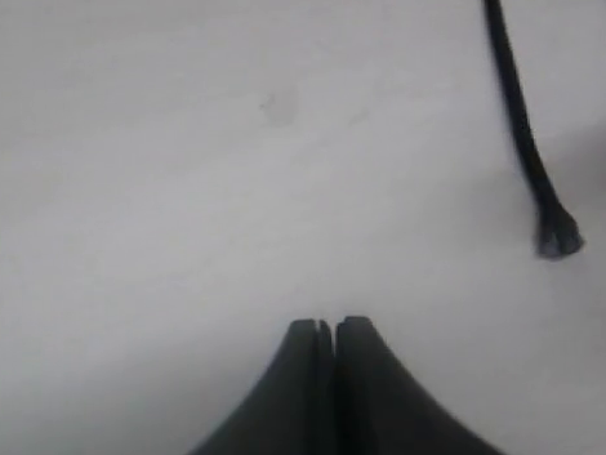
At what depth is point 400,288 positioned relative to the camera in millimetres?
267

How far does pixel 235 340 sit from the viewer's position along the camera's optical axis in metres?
0.253

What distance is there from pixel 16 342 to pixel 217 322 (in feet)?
0.238

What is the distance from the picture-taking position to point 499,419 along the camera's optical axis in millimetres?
265

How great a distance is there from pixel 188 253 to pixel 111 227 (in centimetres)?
3.1

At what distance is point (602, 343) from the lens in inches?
10.96

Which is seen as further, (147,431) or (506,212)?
(506,212)

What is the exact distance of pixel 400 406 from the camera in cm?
8.3

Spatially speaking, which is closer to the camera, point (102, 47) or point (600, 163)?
point (102, 47)

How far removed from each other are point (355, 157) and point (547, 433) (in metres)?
0.143

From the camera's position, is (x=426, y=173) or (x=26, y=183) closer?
(x=26, y=183)

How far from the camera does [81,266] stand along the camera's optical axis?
9.76 inches

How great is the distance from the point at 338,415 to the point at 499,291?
18.5 cm

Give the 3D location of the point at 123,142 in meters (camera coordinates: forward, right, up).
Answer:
(0.258, -0.072, 0.034)

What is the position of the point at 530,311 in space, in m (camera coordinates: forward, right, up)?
(0.275, 0.100, -0.037)

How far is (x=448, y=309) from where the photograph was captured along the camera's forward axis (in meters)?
0.269

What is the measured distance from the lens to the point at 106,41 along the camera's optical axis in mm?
263

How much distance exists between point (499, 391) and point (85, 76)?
214 mm

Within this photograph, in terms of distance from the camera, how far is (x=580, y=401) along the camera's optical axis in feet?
0.894

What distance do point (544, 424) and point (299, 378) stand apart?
0.214 meters

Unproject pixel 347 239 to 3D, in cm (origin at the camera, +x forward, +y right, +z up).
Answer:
(26.7, 1.9, -0.5)
